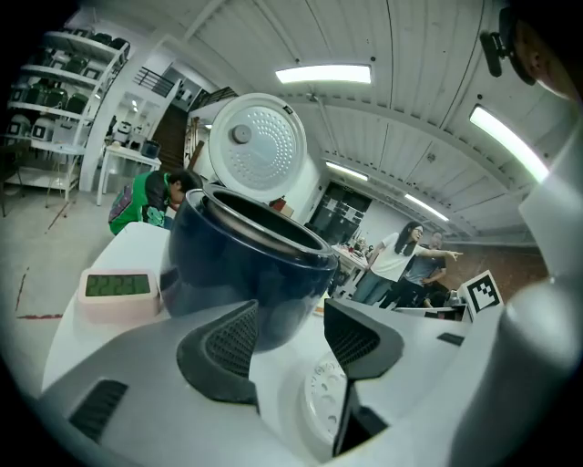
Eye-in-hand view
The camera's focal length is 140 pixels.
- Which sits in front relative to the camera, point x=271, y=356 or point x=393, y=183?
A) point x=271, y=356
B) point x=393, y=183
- A
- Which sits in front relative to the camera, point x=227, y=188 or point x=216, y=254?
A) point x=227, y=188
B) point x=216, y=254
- B
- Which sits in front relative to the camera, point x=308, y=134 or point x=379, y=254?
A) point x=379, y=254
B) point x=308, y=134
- A
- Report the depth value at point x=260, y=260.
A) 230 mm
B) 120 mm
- B
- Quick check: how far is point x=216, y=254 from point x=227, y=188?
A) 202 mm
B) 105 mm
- A
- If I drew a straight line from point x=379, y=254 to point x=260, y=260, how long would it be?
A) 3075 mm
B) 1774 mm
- B
